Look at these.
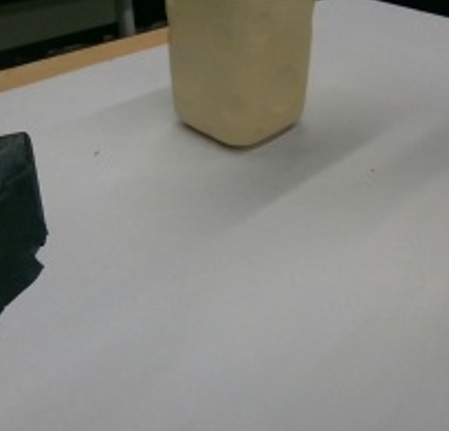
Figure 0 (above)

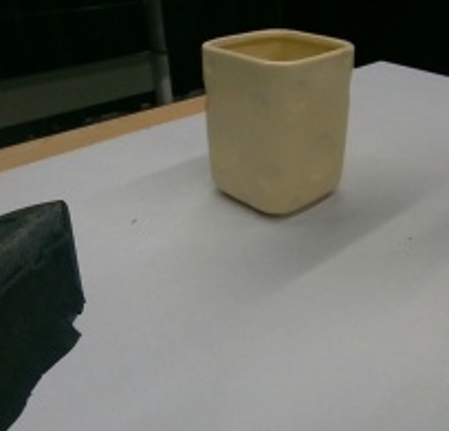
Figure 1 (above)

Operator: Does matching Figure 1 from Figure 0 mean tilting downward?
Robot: No.
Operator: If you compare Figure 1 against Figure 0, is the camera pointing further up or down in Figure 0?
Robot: Down.
